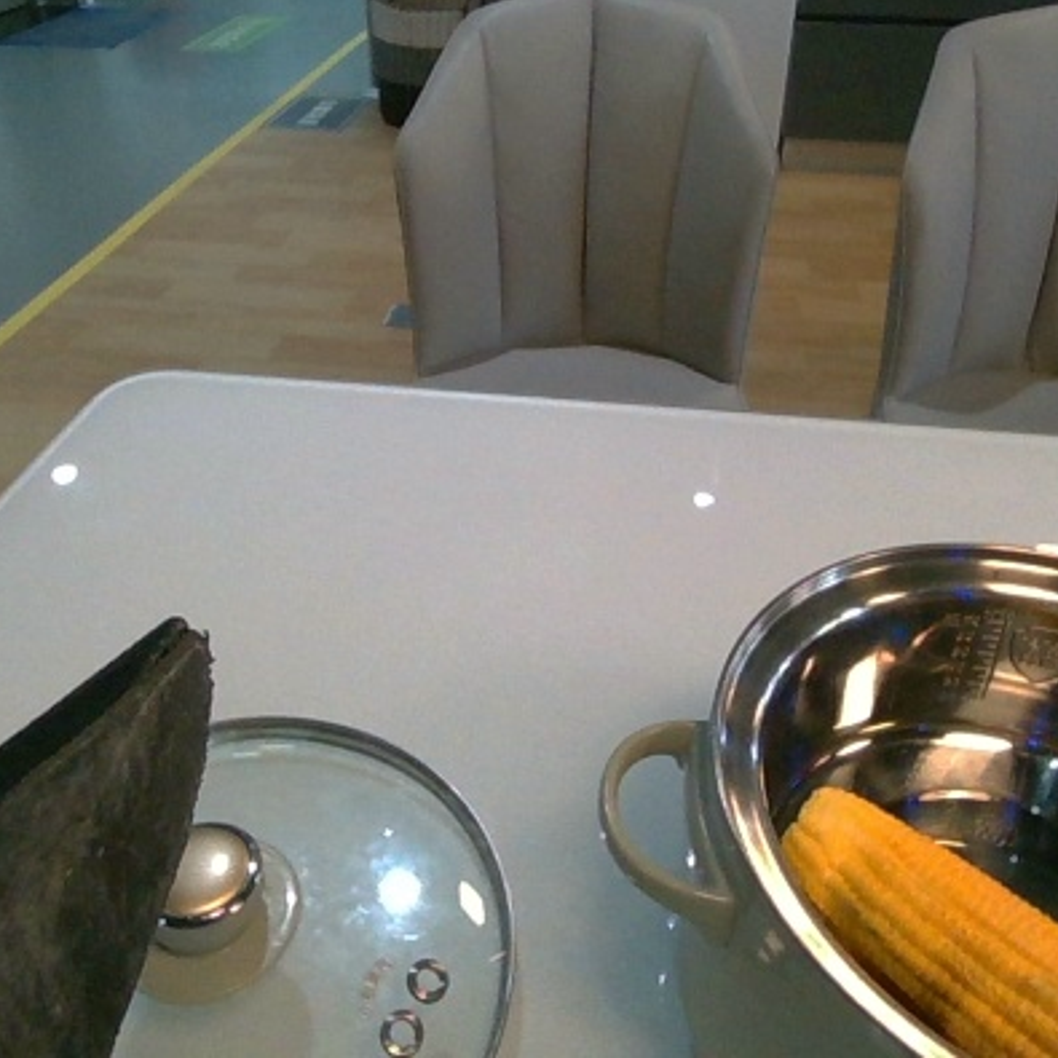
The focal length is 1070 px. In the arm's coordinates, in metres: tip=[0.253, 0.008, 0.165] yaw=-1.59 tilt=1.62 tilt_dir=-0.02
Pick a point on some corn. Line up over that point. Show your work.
Corn: pixel (992, 976)
Where the gripper would land: below the image
Gap right in the image ~ 0.129 m
Gap up in the image ~ 0.124 m
Image right, in the arm's axes = (cos(yaw), sin(yaw)) = (cos(-1.59), sin(-1.59)) = (-0.019, -1.000)
Image up, in the arm's axes = (-sin(yaw), cos(yaw)) = (1.000, -0.019)
Move = gap right * image right + gap up * image up = 0.129 * (-0.019, -1.000) + 0.124 * (1.000, -0.019) = (0.122, -0.131) m
Goal = tip + move = (0.253, 0.008) + (0.122, -0.131) = (0.375, -0.123) m
Distance to move = sqrt(0.122**2 + (-0.131)**2) = 0.179 m
Lined up before the move (within 0.02 m)? 0.179 >= 0.02, so no
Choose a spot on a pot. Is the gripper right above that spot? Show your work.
Pot: pixel (909, 681)
Where the gripper would land: below the image
Gap right in the image ~ 0.147 m
Gap up in the image ~ 0.260 m
Image right, in the arm's axes = (cos(yaw), sin(yaw)) = (cos(-1.59), sin(-1.59)) = (-0.019, -1.000)
Image up, in the arm's axes = (-sin(yaw), cos(yaw)) = (1.000, -0.019)
Move = gap right * image right + gap up * image up = 0.147 * (-0.019, -1.000) + 0.260 * (1.000, -0.019) = (0.257, -0.152) m
Goal = tip + move = (0.253, 0.008) + (0.257, -0.152) = (0.510, -0.144) m
Distance to move = sqrt(0.257**2 + (-0.152)**2) = 0.299 m
Lined up (within 0.02 m)? 0.299 >= 0.02, so no
